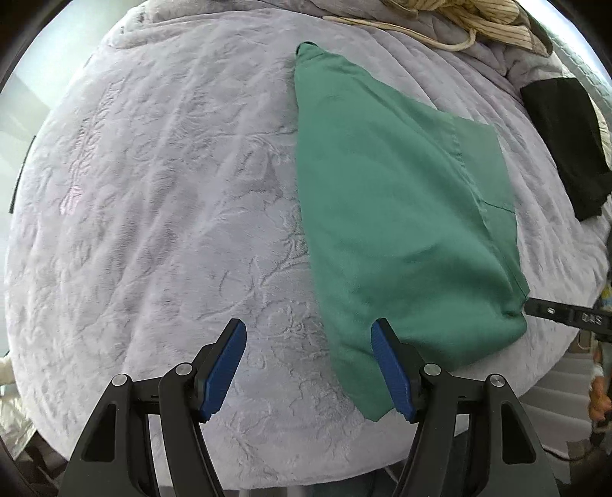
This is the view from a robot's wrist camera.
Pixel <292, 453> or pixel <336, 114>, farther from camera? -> Pixel <336, 114>.
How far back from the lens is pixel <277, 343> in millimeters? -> 176 mm.
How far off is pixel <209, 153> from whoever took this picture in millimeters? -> 202 mm.
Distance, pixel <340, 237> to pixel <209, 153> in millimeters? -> 155 mm.
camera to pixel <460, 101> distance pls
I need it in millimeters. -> 273 mm.
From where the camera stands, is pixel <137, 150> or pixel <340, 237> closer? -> Pixel <340, 237>.
